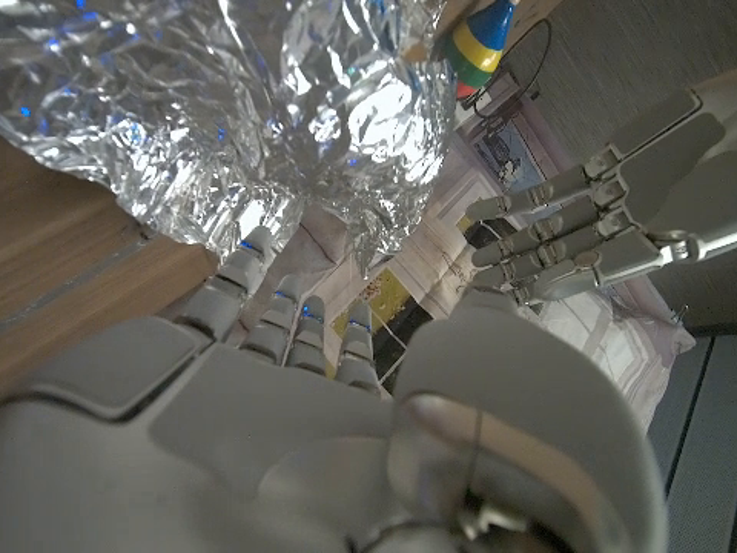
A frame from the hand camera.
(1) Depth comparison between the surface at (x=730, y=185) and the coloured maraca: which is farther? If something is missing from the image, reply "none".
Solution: The coloured maraca.
